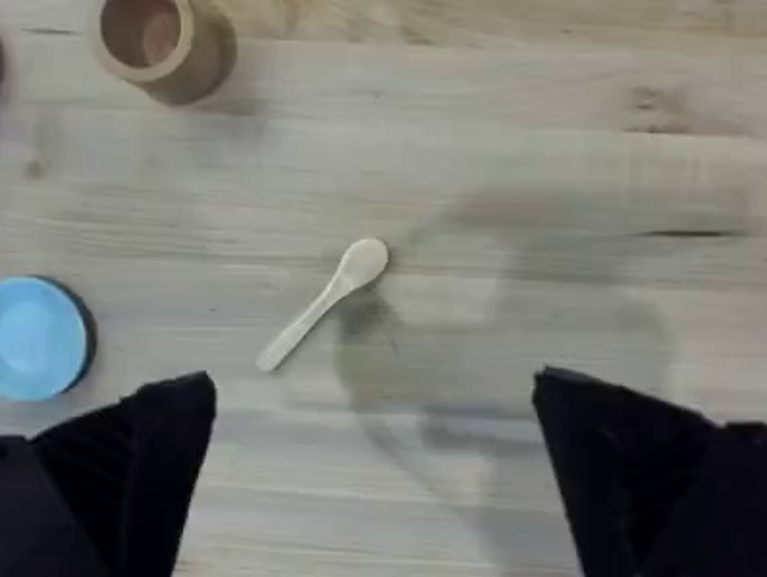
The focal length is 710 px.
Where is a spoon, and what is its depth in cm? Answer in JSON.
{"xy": [367, 257], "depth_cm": 43.4}
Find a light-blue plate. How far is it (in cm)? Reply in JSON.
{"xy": [27, 334], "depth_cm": 45.0}
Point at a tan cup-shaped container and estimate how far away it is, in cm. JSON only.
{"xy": [187, 35], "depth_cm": 37.3}
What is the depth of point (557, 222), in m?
0.428
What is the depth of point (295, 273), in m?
0.440
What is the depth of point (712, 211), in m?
0.423
